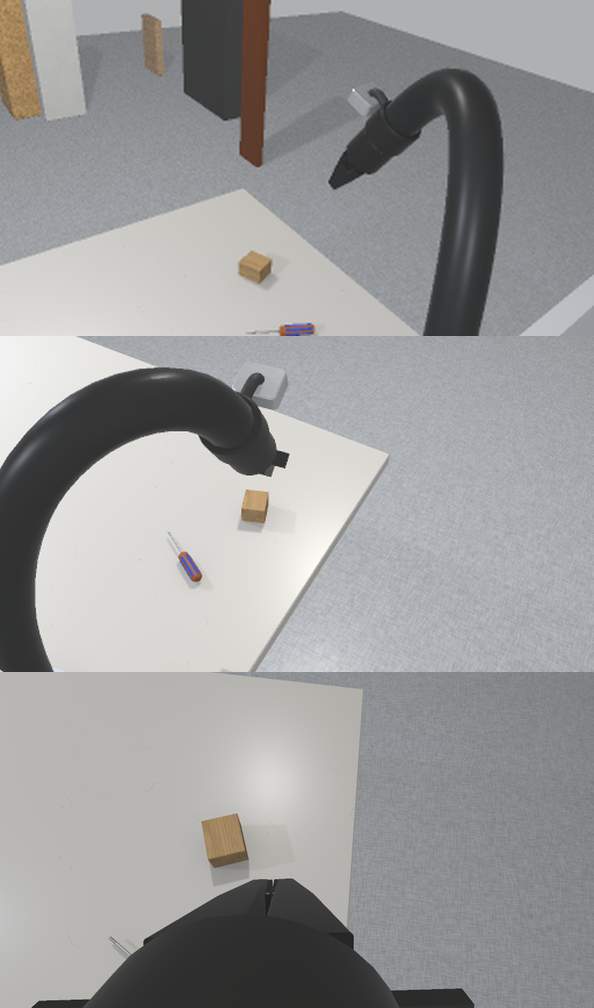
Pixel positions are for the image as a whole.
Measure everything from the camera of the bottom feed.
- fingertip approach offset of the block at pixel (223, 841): 221 millimetres
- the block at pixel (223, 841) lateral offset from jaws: left by 68 millimetres
